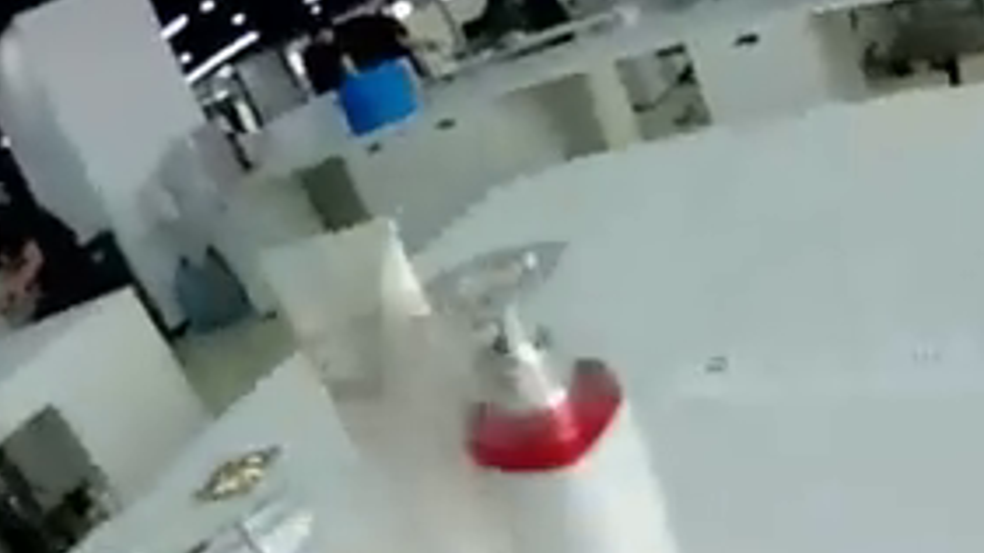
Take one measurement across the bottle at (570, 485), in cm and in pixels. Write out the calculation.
Physical span ≈ 4.5 cm
Endpoints: (499, 517), (647, 452)
Apparent span = √((647 − 499)² + (517 − 452)²) = 162 px
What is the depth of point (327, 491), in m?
0.480
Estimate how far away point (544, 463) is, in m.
0.183
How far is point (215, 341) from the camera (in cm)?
429.2
